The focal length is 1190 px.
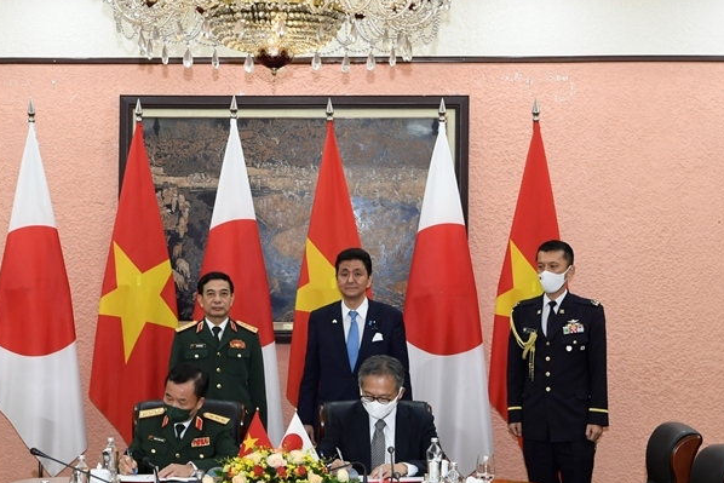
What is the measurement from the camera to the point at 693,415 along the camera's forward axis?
6.37m

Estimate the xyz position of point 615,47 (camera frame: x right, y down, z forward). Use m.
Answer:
(1.34, -1.03, 6.41)

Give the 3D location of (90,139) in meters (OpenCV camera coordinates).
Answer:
(-1.46, -0.55, 6.32)

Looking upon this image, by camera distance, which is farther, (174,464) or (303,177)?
(303,177)

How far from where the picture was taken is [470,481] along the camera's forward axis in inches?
155

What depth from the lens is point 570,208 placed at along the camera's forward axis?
639 centimetres

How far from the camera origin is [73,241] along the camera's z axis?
6.34 metres

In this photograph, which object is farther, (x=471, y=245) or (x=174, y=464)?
(x=471, y=245)

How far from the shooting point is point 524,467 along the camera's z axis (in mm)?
6390

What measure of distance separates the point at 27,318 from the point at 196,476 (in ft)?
6.48

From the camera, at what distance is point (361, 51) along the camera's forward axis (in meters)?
6.28

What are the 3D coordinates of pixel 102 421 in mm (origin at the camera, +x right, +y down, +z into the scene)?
(-1398, 972, 6335)

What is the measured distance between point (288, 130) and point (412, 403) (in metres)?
2.00

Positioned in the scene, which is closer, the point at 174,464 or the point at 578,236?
the point at 174,464

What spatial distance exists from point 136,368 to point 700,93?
329cm

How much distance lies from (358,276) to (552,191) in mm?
1325

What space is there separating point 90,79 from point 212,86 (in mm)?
656

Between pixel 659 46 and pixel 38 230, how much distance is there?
3.40 meters

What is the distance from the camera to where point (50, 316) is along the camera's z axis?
603 centimetres

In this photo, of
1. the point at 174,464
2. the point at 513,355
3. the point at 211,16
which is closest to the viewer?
the point at 211,16

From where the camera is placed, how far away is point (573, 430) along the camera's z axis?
17.9 ft

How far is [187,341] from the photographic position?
558cm

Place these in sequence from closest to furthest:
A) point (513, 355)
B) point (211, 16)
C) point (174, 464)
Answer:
point (211, 16), point (174, 464), point (513, 355)
